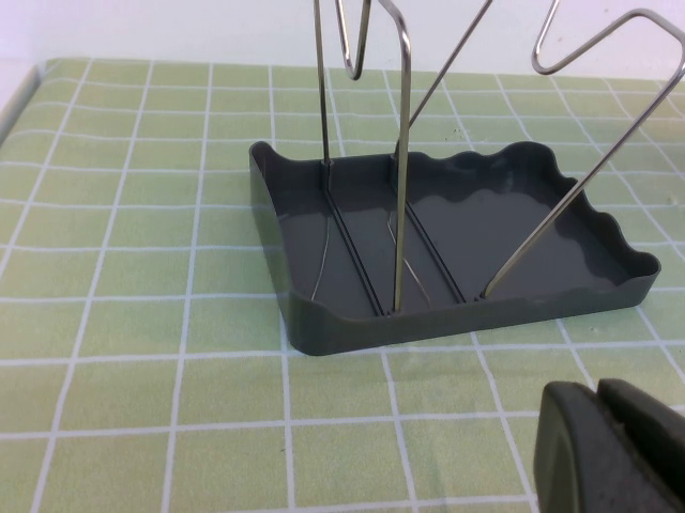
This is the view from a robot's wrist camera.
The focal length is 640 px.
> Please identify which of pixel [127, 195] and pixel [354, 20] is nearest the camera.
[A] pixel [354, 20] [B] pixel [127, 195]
[B]
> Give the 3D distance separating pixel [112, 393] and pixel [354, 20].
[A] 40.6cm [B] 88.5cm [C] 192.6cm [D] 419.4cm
[A]
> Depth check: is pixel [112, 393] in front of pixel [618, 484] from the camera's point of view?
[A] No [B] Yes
[A]
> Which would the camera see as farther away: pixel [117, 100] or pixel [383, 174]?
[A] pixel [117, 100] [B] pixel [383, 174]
[A]
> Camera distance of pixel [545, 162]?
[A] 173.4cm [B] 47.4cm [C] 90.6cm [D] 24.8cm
[B]
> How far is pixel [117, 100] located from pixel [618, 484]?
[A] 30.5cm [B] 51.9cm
[B]
